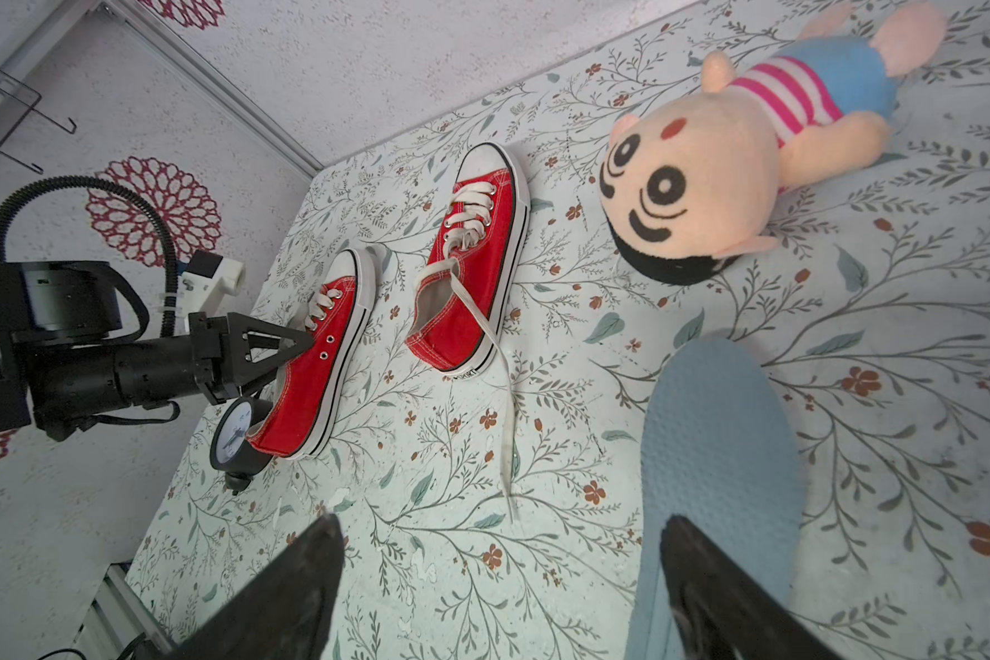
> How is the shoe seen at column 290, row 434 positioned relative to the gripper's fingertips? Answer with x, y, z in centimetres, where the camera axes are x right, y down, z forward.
(-22.4, 5.5, 29.8)
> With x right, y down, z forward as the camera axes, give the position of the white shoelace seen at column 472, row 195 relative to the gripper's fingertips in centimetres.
(-3.2, -17.4, 28.3)
